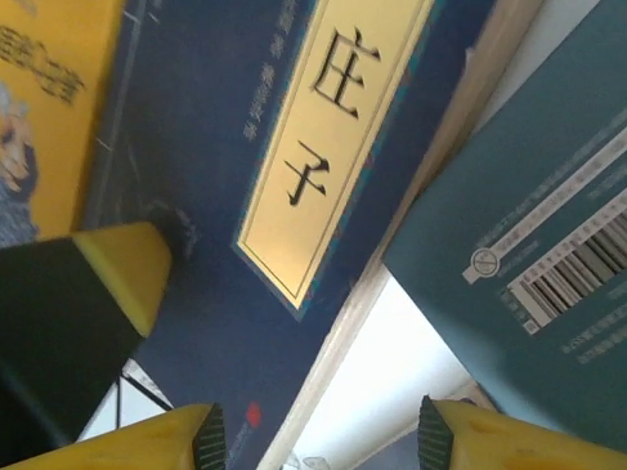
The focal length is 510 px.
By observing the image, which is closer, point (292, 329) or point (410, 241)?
point (410, 241)

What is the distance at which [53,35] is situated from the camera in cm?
20.7

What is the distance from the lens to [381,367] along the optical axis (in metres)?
0.14

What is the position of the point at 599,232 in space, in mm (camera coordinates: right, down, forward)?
(50, 0, 89)

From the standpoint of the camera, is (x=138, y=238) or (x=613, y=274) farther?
(x=138, y=238)

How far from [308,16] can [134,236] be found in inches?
3.28

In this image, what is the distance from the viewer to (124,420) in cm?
23.5

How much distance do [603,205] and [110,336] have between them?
0.12 metres

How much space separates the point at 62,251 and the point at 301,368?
0.232ft

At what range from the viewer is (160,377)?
0.623ft

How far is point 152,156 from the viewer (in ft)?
0.57

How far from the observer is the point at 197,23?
0.15 metres

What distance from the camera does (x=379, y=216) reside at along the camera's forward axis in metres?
0.12

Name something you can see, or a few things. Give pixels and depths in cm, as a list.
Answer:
- teal book (594,249): 9.0 cm

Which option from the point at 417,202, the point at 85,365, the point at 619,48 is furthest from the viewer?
the point at 85,365

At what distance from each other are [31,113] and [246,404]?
0.550 ft

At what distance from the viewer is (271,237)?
0.459 feet

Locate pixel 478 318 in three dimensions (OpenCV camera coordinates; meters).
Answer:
(0.034, 0.017, 0.106)
